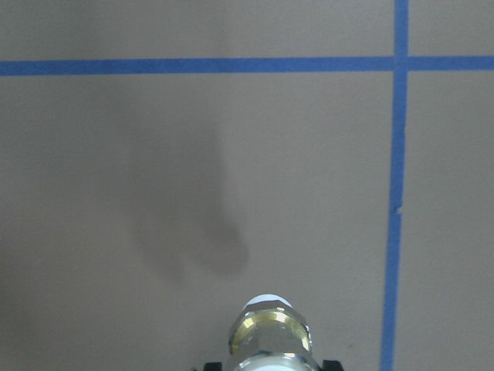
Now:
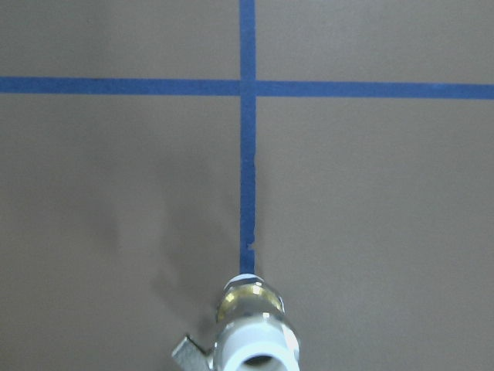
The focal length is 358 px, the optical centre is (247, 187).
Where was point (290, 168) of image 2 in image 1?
[442, 146]
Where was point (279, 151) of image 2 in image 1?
[430, 129]
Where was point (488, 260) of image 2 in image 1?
out of view
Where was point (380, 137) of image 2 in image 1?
out of view
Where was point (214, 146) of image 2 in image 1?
[364, 124]
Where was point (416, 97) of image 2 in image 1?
out of view
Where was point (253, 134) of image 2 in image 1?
[405, 111]
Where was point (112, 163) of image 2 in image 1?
[263, 144]
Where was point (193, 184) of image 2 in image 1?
[342, 163]
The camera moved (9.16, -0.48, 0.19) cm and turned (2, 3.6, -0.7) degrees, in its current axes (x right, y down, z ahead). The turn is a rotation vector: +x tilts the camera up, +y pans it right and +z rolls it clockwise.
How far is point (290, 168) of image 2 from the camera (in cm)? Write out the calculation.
Same point in image 1: (442, 146)
Lens distortion: small
With the camera's turn undone = (442, 146) rotated by (-2, -3.6, 0.7) degrees = (414, 162)
Disparity in x = 414 − 290 = 124 px
Pixels from centre = 414 − 247 = 167 px
Depth = (focal length × move right − pixels from centre × move ahead) ÷ disparity = (358 × 9.16 − 167 × 0.19) ÷ 124 = (3279.28 − 31.73) ÷ 124 = 3247.55 ÷ 124 = 26.2 cm
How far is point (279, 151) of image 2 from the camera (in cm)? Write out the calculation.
Same point in image 1: (430, 129)
Lens distortion: small
With the camera's turn undone = (430, 129) rotated by (-2, -3.6, 0.7) degrees = (402, 145)
Disparity in x = 402 − 279 = 123 px
Pixels from centre = 402 − 247 = 155 px
Depth = (focal length × move right − pixels from centre × move ahead) ÷ disparity = (358 × 9.16 − 155 × 0.19) ÷ 123 = (3279.28 − 29.45) ÷ 123 = 3249.83 ÷ 123 = 26.4 cm
